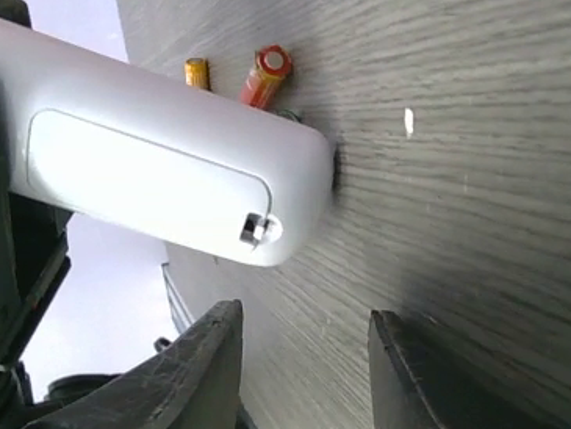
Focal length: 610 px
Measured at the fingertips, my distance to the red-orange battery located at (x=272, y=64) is 7.6 cm.
